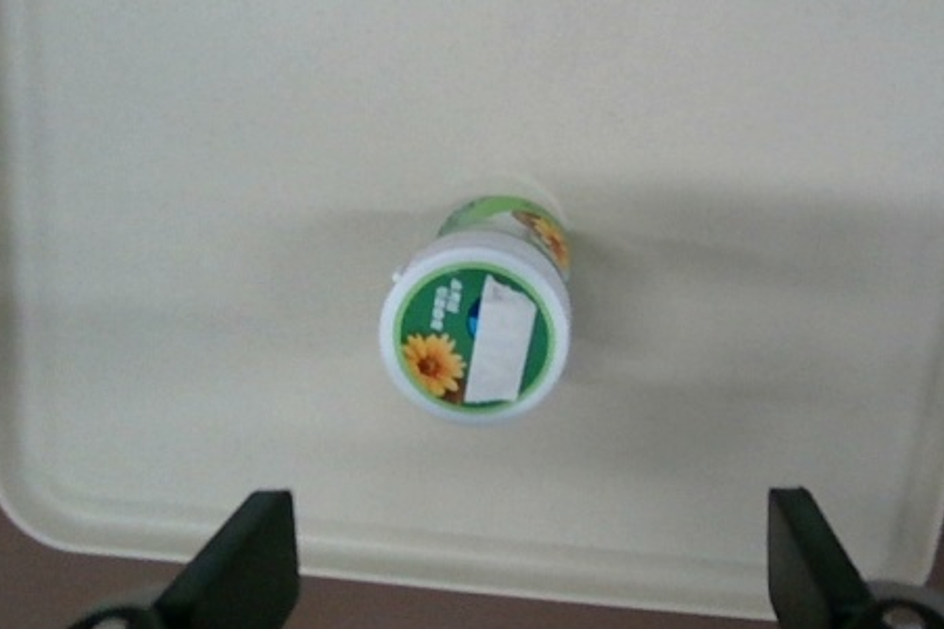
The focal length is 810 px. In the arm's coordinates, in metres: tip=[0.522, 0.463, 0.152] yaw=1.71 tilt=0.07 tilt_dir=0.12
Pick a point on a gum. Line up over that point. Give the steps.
Gum: at (479, 335)
Where the gripper would land: (552, 355)
Error right in the picture ≈ -0.021 m
Error up in the picture ≈ 0.007 m
Picture right, in the arm's axes = (cos(yaw), sin(yaw)) = (cos(1.71), sin(1.71)) = (-0.139, 0.990)
Picture up, in the arm's axes = (-sin(yaw), cos(yaw)) = (-0.990, -0.139)
Move = error right × picture right + error up × picture up = -0.021 × (-0.139, 0.990) + 0.007 × (-0.990, -0.139) = (-0.004, -0.022) m
Target = tip + move = (0.522, 0.463) + (-0.004, -0.022) = (0.518, 0.441) m
Length of the move = √((-0.004)² + (-0.022)²) = 0.022 m
Lined up before moving (within 0.02 m)? 0.022 ≥ 0.02, so no
